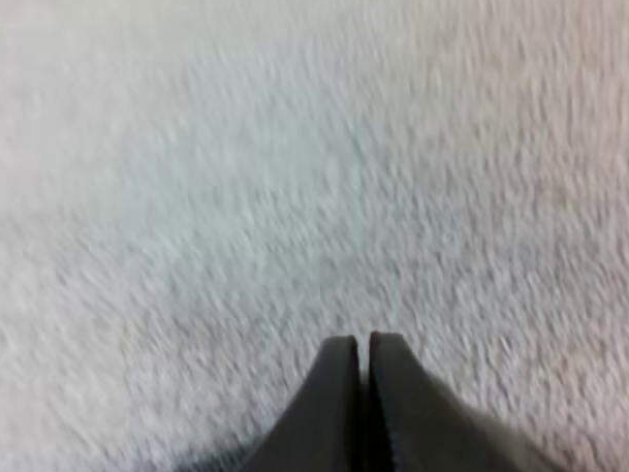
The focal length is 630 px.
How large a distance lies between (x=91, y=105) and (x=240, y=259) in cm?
6.6

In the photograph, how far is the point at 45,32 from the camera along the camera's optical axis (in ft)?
0.634

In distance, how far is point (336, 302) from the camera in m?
0.152

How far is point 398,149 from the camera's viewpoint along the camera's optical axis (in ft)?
0.508

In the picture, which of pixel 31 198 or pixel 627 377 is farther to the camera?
pixel 31 198

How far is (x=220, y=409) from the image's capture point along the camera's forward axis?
15.6 cm

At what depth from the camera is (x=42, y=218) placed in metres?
0.182

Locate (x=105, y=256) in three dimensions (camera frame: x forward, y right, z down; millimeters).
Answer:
(174, -57, 6)

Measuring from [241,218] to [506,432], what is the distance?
0.082 metres

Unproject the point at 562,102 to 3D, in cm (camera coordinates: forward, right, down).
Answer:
(14.6, 5.7, -3.1)

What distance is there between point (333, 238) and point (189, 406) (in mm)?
56

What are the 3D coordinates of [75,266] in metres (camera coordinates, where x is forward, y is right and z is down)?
(0.176, -0.066, 0.009)

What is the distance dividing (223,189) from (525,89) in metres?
0.079

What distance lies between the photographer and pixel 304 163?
0.161 metres

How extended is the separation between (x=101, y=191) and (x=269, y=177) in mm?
50

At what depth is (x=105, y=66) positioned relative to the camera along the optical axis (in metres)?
0.185

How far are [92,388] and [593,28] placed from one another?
0.153 metres

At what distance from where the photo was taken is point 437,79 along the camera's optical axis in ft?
0.509

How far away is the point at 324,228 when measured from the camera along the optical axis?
0.156 m
